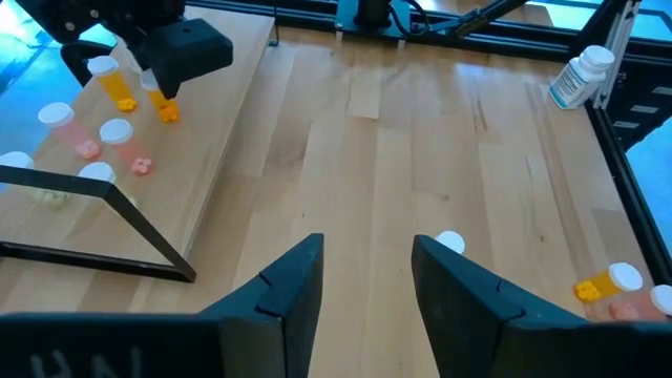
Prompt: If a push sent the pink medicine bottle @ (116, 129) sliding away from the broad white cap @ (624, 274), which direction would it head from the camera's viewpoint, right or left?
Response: left

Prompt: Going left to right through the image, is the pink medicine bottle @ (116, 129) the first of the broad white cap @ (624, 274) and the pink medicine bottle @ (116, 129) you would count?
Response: yes

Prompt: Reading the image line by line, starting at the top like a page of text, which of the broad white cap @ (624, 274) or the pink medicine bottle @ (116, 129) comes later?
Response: the broad white cap

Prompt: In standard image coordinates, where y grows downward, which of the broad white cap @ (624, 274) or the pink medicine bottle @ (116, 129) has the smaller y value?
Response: the pink medicine bottle

